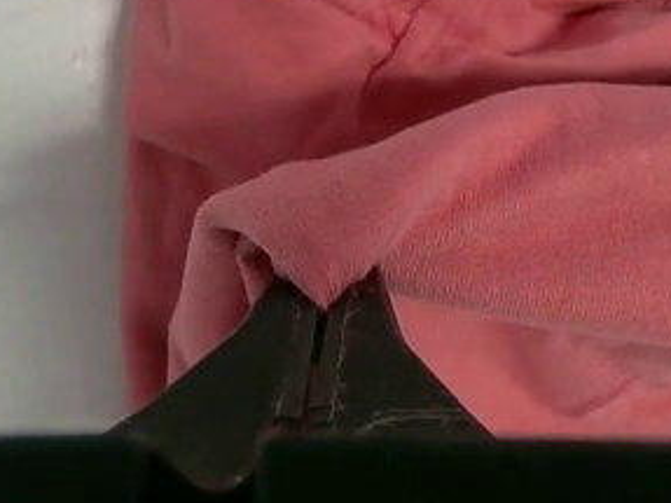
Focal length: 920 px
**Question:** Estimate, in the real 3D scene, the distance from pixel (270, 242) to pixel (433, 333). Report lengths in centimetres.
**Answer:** About 7.9 centimetres.

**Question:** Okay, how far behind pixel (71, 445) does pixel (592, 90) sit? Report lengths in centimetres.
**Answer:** About 12.0 centimetres.

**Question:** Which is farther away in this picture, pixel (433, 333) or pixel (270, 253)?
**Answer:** Pixel (433, 333).

